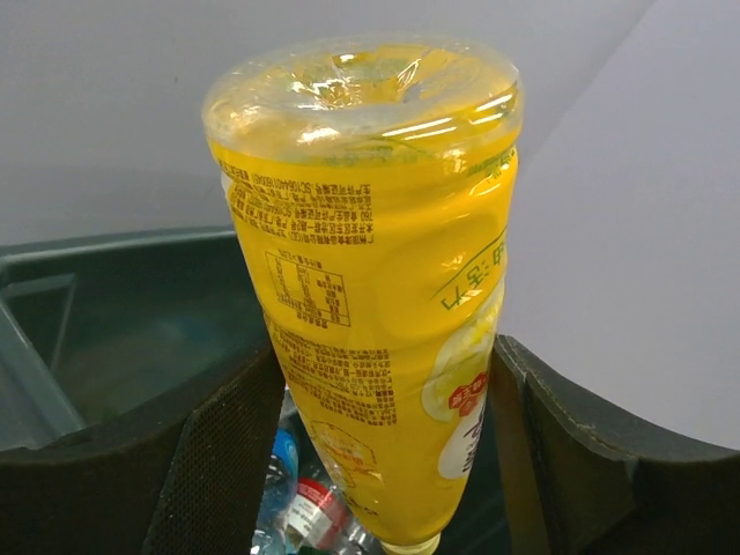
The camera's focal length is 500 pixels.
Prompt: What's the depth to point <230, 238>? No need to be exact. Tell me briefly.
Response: Close to 32 cm.

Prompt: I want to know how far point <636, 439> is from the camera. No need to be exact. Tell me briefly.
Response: Estimated at 7 cm.

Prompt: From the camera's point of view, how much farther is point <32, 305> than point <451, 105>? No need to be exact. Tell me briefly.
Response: Something like 14 cm.

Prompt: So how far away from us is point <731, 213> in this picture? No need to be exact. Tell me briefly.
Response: Maybe 62 cm.

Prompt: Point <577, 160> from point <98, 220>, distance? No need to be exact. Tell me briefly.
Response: It comes to 64 cm.

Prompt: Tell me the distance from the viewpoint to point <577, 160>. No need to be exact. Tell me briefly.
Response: Depth: 73 cm.

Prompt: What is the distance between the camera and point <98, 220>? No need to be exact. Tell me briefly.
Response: Close to 34 cm.

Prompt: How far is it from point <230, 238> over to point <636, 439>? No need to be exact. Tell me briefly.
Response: That's roughly 28 cm.

